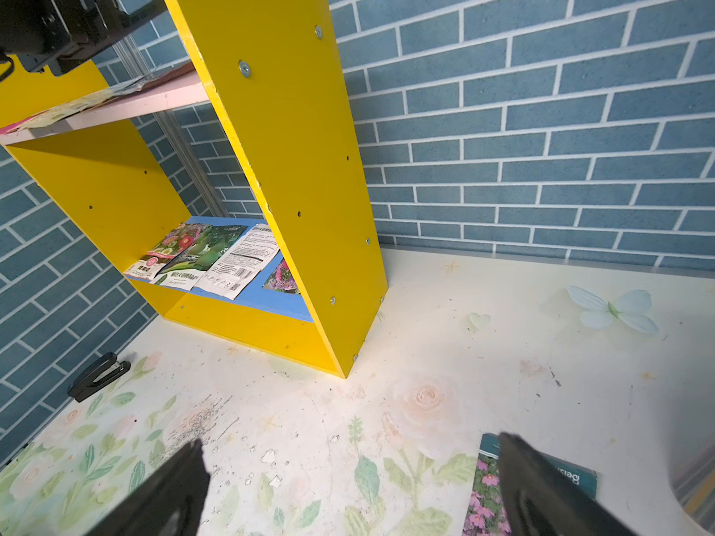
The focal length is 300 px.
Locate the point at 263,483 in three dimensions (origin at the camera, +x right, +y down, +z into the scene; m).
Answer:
(-0.129, 0.275, 0.397)

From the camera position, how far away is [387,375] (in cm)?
47.5

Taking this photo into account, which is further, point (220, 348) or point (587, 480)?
point (220, 348)

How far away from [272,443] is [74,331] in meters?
0.552

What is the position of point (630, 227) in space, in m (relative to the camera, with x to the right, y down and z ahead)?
(0.440, -0.061, 0.510)

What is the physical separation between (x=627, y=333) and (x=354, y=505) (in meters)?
0.439

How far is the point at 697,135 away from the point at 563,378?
1.106ft

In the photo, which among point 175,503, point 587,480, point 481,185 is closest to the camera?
point 175,503

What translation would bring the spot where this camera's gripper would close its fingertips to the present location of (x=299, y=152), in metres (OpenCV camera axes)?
(-0.059, -0.168, 0.231)

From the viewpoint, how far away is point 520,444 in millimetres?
86

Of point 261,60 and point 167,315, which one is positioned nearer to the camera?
point 261,60

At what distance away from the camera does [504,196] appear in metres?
0.562

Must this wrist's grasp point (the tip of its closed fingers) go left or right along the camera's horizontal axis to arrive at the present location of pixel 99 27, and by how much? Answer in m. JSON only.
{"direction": "left", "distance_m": 0.208}

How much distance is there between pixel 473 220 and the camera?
0.618 metres

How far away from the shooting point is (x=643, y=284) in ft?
1.630

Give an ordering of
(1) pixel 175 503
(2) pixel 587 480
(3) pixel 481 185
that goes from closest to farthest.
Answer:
(1) pixel 175 503, (2) pixel 587 480, (3) pixel 481 185

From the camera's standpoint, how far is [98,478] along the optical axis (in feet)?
1.483

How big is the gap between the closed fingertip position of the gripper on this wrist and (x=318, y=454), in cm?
37.2

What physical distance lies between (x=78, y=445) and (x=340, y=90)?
0.700m

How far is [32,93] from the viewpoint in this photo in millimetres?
477

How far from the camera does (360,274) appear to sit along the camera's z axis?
49.3 cm

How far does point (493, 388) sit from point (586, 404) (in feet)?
0.349

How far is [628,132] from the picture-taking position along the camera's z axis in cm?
43.6

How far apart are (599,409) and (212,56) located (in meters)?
0.538

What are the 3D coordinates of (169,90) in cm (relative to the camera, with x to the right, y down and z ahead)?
(-16.1, -14.1, 25.4)

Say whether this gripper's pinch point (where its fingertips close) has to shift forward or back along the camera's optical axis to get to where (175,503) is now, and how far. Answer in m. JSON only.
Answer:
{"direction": "back", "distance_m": 0.020}

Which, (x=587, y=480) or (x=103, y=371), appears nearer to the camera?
(x=587, y=480)
